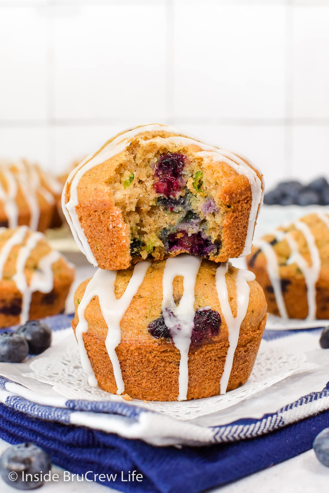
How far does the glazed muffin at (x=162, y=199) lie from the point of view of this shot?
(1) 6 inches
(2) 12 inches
(2)
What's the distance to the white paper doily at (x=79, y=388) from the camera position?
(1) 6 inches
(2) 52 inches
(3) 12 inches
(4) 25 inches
(3)
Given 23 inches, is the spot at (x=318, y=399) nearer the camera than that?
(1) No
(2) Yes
(2)
